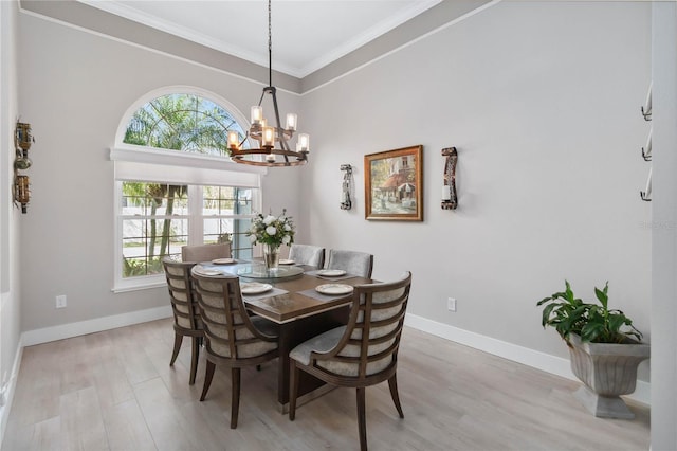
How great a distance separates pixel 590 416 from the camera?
2.10 metres

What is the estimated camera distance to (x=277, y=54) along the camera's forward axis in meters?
4.66

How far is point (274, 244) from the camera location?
278cm

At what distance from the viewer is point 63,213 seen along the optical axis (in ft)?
11.0

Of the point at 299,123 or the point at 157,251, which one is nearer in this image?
the point at 157,251

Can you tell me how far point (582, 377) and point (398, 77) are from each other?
3.39 metres

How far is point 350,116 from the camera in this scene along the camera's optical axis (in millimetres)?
4453

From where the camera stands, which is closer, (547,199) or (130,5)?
(547,199)

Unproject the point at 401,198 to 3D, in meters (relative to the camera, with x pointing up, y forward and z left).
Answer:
(0.32, 3.80, -0.74)

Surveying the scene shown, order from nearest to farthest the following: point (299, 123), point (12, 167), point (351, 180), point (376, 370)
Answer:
point (376, 370)
point (12, 167)
point (351, 180)
point (299, 123)

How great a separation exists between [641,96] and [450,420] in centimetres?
258

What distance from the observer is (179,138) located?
4.20m

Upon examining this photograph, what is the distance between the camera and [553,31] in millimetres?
2648

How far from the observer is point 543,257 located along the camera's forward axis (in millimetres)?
2748

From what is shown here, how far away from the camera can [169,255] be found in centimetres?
415

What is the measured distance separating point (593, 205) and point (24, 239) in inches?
199

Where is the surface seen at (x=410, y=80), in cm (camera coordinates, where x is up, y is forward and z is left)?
(167, 373, -84)

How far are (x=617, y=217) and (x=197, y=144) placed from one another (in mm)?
4541

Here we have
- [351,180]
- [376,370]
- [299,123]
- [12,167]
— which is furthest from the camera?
[299,123]

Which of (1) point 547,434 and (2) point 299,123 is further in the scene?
(2) point 299,123

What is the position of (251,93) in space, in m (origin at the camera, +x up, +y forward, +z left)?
(1.93, 4.72, 1.28)

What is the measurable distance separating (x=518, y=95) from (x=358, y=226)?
7.64 feet

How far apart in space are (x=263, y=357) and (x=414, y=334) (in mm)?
2009
